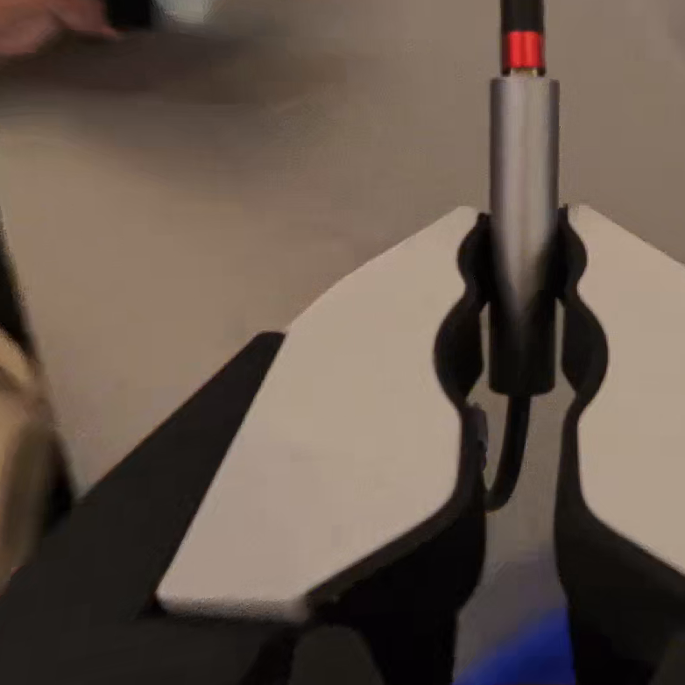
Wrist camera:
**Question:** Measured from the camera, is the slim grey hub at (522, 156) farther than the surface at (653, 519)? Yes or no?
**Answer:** Yes

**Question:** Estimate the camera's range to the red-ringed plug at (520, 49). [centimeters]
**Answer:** 10.5 centimeters

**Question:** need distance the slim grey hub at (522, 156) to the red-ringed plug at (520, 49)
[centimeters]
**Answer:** 1.7 centimeters

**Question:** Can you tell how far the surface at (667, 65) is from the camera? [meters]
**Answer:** 0.409 meters

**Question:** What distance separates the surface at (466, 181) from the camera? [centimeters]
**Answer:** 41.7 centimeters

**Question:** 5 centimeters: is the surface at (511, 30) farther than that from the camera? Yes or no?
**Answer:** Yes

